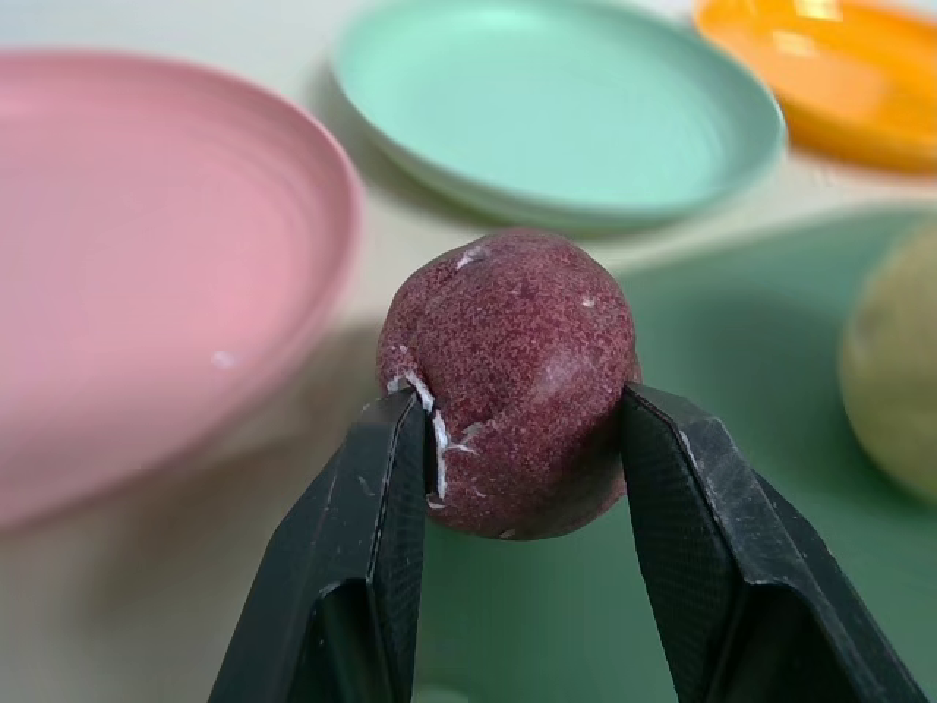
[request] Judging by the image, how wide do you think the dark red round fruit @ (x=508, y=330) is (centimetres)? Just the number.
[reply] 4.0
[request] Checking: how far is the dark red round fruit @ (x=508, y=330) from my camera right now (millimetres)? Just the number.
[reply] 102
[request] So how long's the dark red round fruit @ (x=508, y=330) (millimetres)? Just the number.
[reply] 59
